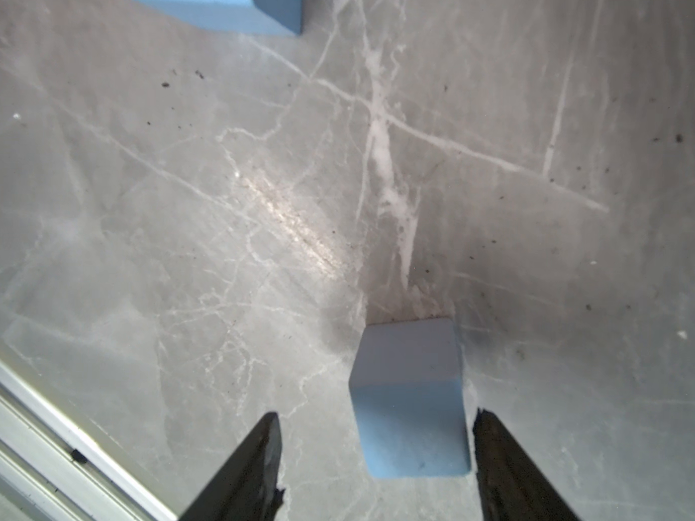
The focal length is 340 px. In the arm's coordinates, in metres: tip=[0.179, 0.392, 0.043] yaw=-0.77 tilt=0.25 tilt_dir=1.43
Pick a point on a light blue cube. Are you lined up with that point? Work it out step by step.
Light blue cube: pixel (408, 399)
Going straight down, the gripper lands at: (374, 430)
Error right in the image ≈ 0.009 m
Error up in the image ≈ 0.011 m
Image right, in the arm's axes = (cos(yaw), sin(yaw)) = (cos(-0.77), sin(-0.77)) = (0.718, -0.696)
Image up, in the arm's axes = (-sin(yaw), cos(yaw)) = (0.696, 0.718)
Move = error right * image right + error up * image up = 0.009 * (0.718, -0.696) + 0.011 * (0.696, 0.718) = (0.014, 0.002) m
Target = tip + move = (0.179, 0.392) + (0.014, 0.002) = (0.193, 0.394) m
Length of the move = sqrt(0.014^2 + 0.002^2) = 0.014 m
Lined up (within 0.02 m)? 0.014 < 0.02, so yes
